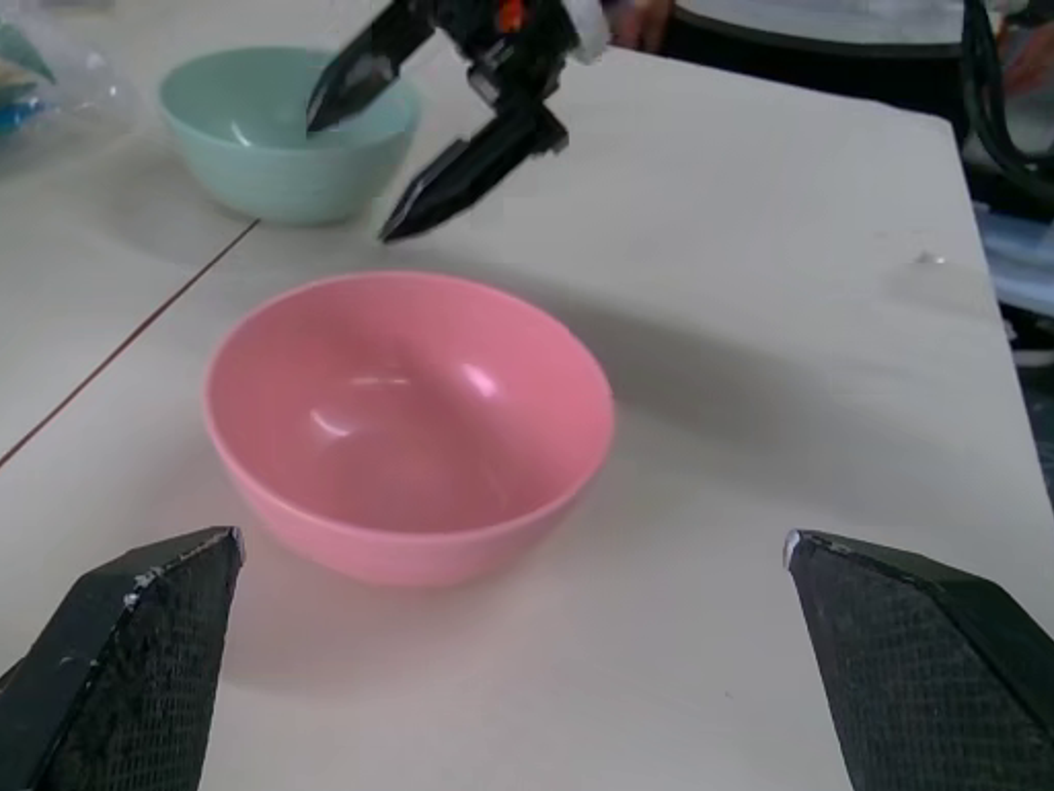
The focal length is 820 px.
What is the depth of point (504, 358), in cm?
28.8
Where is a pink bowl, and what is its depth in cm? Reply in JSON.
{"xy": [411, 426], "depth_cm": 29.6}
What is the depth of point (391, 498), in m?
0.277
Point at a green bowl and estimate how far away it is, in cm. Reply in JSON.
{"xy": [206, 111], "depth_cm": 38.8}
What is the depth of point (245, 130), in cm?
39.8
